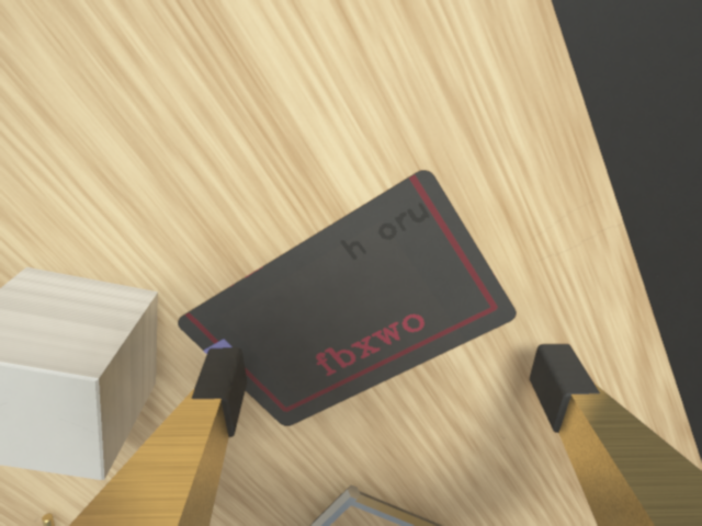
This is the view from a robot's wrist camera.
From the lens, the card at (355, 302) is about 134 mm away.
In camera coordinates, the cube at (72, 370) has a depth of 104 mm.
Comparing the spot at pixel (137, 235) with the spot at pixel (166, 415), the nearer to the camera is the spot at pixel (137, 235).
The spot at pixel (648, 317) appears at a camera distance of 136 mm.
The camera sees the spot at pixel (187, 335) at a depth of 142 mm.
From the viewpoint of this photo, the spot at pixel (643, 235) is 124 mm away.
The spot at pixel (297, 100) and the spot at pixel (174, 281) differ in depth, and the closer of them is the spot at pixel (297, 100).
